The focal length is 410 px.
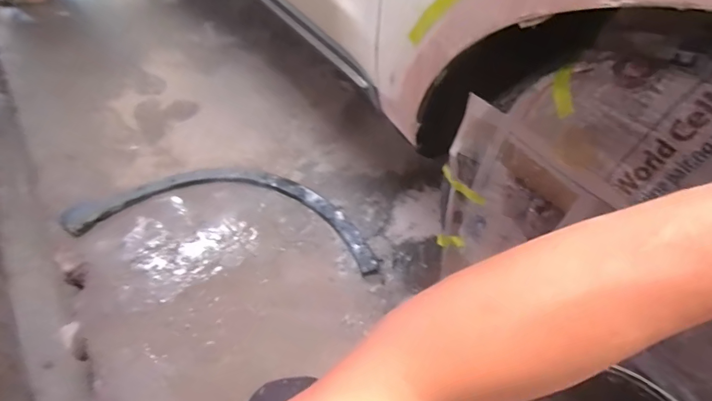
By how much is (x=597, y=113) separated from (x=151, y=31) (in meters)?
1.594

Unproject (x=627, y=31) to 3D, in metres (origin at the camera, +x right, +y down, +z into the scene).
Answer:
(0.278, -0.173, 0.415)

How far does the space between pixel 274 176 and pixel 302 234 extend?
0.220m

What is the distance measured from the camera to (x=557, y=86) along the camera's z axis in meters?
0.446

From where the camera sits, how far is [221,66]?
1402 millimetres

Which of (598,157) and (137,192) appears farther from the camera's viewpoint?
(137,192)

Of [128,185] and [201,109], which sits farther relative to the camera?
[201,109]

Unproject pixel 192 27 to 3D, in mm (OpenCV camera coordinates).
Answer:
(-630, -665, 1564)

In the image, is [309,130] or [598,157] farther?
[309,130]

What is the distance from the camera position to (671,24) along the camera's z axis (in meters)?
0.376

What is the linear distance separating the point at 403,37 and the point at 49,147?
1.151m

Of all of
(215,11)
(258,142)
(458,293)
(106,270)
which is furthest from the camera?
(215,11)

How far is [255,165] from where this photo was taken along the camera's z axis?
1173 millimetres

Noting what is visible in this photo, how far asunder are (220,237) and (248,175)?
209 millimetres

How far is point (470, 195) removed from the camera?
631mm

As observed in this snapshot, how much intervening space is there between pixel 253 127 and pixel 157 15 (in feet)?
2.535

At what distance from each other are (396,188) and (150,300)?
2.184 ft

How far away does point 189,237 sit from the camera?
1021mm

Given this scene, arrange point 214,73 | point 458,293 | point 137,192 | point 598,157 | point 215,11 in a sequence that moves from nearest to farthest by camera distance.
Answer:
point 458,293 < point 598,157 < point 137,192 < point 214,73 < point 215,11

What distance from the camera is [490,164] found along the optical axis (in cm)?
56.2

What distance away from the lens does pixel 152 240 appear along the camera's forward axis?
102.8 cm

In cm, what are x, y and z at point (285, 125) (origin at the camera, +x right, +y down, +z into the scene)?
(-22.1, -23.5, 126.7)

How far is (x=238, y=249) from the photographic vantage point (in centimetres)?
101.0
